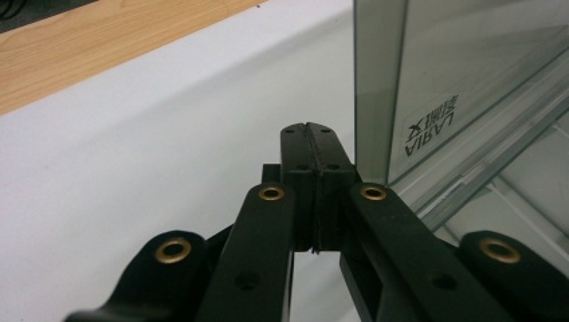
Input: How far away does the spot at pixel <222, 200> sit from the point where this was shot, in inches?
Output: 5.9 in
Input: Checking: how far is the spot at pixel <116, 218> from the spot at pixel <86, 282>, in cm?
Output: 3.0 cm
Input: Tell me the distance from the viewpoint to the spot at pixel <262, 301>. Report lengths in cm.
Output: 4.8 cm
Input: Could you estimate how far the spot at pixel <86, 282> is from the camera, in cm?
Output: 12.9 cm
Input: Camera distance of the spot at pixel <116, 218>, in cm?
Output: 14.2 cm
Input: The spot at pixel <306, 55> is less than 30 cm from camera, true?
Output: Yes
